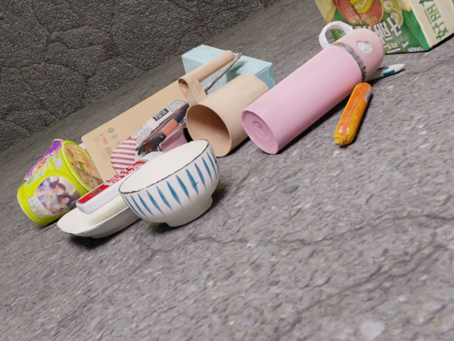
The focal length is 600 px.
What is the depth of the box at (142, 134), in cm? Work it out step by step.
Edges: (112, 167), (180, 100)
Physical span across the view ≈ 15.1 cm
Span in the image = √((180 - 112)² + (167 - 100)²) = 95 px
Depth = focal length · physical span / span in the image = 600 · 15.1 / 95 = 95.4 cm
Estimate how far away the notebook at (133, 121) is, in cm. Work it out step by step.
Edges: (89, 155), (184, 99)
Physical span across the view ≈ 18.9 cm
Span in the image = √((184 - 89)² + (155 - 99)²) = 110 px
Depth = focal length · physical span / span in the image = 600 · 18.9 / 110 = 103.1 cm
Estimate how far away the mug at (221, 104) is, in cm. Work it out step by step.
Edges: (253, 75), (193, 139)
Physical span across the view ≈ 12.4 cm
Span in the image = √((253 - 193)² + (139 - 75)²) = 88 px
Depth = focal length · physical span / span in the image = 600 · 12.4 / 88 = 84.5 cm
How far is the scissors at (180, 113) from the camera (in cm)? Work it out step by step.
Edges: (234, 53), (139, 155)
Physical span across the view ≈ 21.1 cm
Span in the image = √((234 - 139)² + (155 - 53)²) = 139 px
Depth = focal length · physical span / span in the image = 600 · 21.1 / 139 = 91.1 cm
